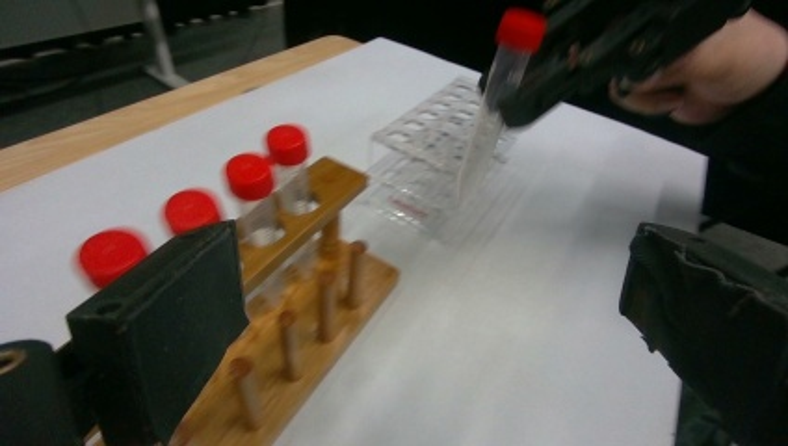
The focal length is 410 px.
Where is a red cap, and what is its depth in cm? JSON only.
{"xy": [285, 138], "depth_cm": 19.2}
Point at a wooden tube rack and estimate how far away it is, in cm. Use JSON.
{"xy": [233, 417], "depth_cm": 20.8}
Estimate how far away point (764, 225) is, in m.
1.17
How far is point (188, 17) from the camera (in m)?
2.13
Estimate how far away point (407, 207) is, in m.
0.34
